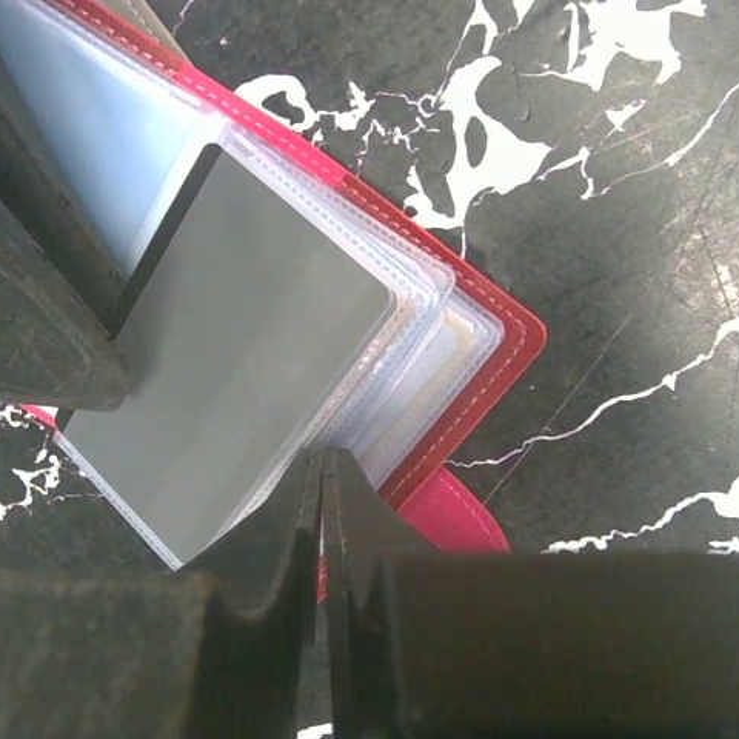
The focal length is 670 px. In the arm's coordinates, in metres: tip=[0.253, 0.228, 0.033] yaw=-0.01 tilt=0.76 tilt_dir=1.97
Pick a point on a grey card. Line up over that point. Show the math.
Grey card: at (259, 311)
Where the gripper would land: (349, 438)
Gap right in the picture ≈ -0.012 m
Gap up in the picture ≈ 0.033 m
Picture right, in the arm's axes = (cos(yaw), sin(yaw)) = (cos(-0.01), sin(-0.01)) = (1.000, -0.010)
Picture up, in the arm's axes = (-sin(yaw), cos(yaw)) = (0.010, 1.000)
Move = gap right × picture right + gap up × picture up = -0.012 × (1.000, -0.010) + 0.033 × (0.010, 1.000) = (-0.012, 0.033) m
Target = tip + move = (0.253, 0.228) + (-0.012, 0.033) = (0.241, 0.261) m
Length of the move = √((-0.012)² + 0.033²) = 0.035 m
Lined up before the move (within 0.02 m)? 0.035 ≥ 0.02, so no
